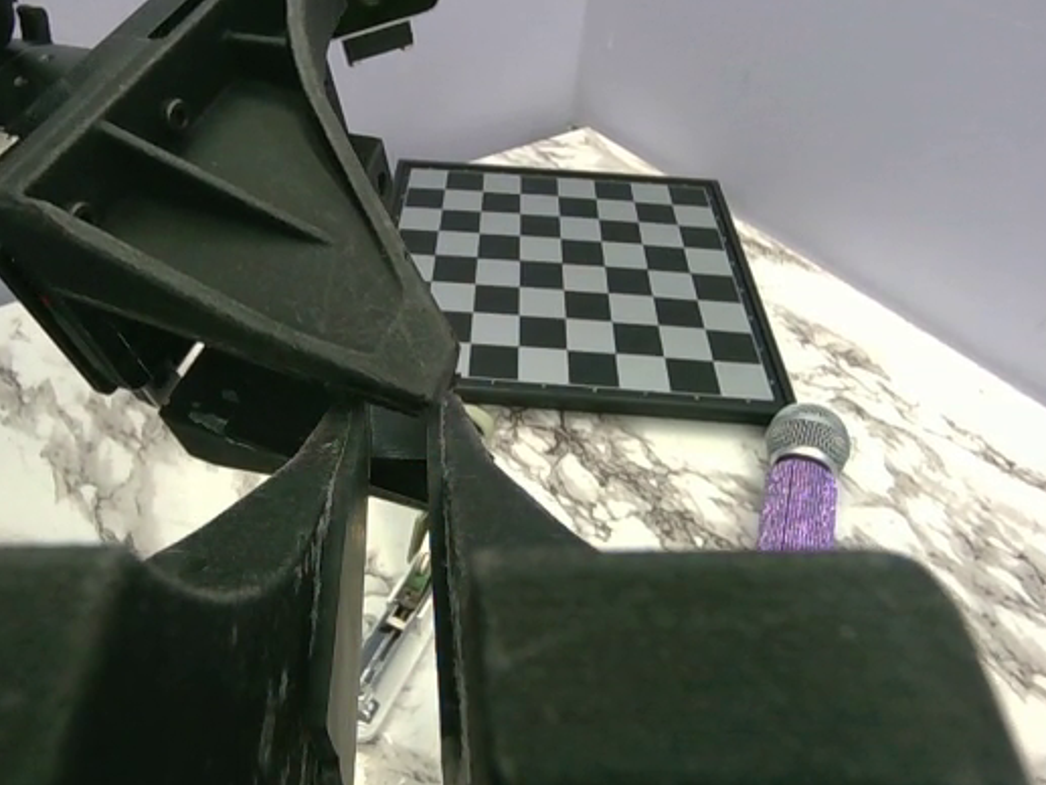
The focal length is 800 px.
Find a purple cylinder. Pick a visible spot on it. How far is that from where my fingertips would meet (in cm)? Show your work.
Where the fingertips would meet: at (401, 417), depth ≈ 14.9 cm
Purple cylinder: at (800, 508), depth ≈ 45.5 cm
Ahead = object depth - fingertip depth = 45.5 - 14.9 = 30.6 cm
Right of the fingertips ≈ 21.7 cm
Down from the fingertips ≈ 9.4 cm
Total distance = √(ahead² + right² + down²) = √(30.6² + 21.7² + 9.4²) = 38.7 cm
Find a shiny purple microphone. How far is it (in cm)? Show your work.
Pixel: (808, 444)
Edge pixels: (768, 476), (837, 481)
Size in the image = √((837 - 768)² + (481 - 476)²) = 69 px
Physical size ≈ 3.9 cm
Depth = focal length · physical size / size in the image = 800 · 3.9 / 69 = 45.2 cm
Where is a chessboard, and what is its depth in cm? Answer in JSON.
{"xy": [597, 292], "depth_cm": 64.1}
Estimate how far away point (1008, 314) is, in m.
0.59
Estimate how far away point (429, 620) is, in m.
0.43
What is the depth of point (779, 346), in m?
0.63
